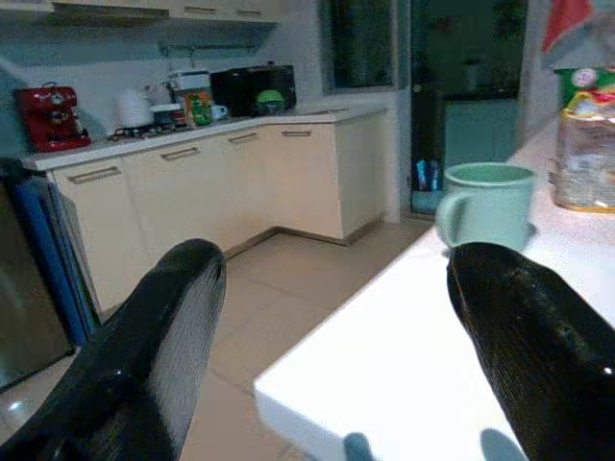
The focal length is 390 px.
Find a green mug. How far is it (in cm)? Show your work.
Location: (487, 204)
Endpoints: (439, 202), (530, 207)
Size in the image = √((530 − 439)² + (207 − 202)²) = 91 px
Actual size ≈ 7.5 cm
Depth = focal length × actual size / size in the image = 390 × 7.5 / 91 = 32.1 cm
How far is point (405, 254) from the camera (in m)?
0.371
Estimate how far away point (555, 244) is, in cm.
35.9
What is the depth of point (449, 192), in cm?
35.0
